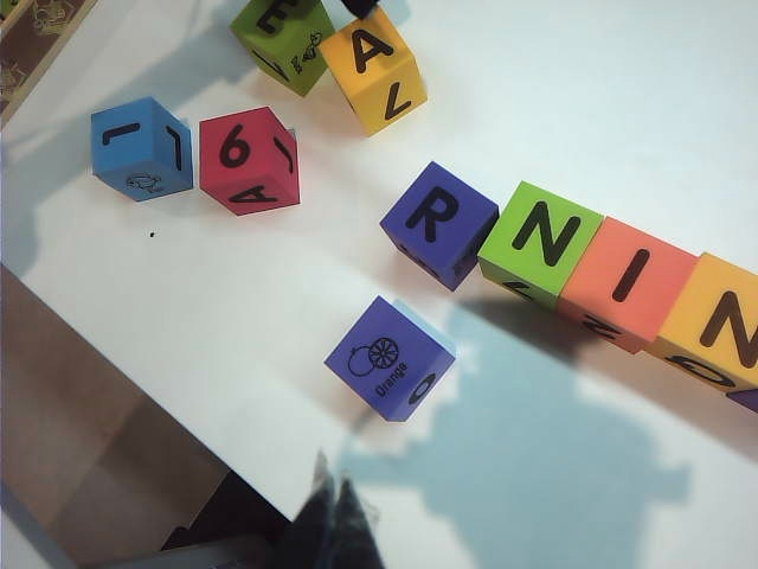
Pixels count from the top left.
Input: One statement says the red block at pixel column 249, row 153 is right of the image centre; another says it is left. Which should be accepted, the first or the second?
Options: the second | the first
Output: the second
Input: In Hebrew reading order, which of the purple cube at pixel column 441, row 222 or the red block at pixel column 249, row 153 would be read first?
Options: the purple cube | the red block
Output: the purple cube
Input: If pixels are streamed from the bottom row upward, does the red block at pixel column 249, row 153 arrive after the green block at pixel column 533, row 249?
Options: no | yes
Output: yes
